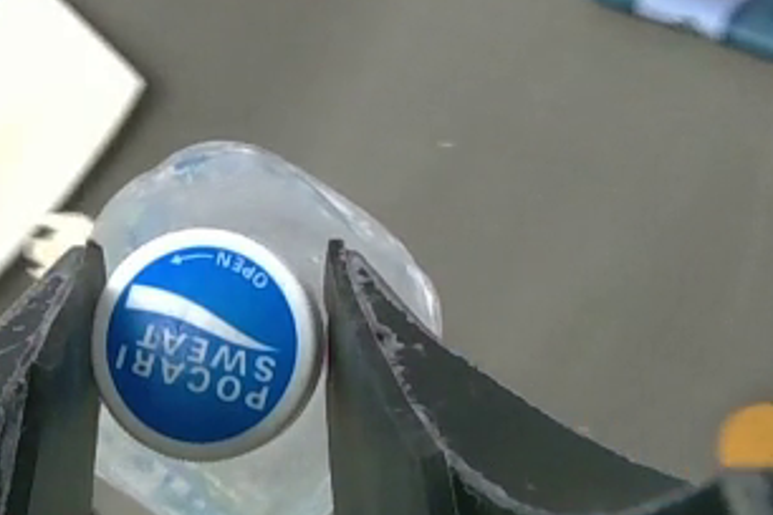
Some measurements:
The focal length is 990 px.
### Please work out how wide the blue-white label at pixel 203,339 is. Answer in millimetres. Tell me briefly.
The width across the blue-white label at pixel 203,339 works out to 25 millimetres.

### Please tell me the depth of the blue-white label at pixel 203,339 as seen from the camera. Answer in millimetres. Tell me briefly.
The blue-white label at pixel 203,339 appears at a camera distance of 124 millimetres.

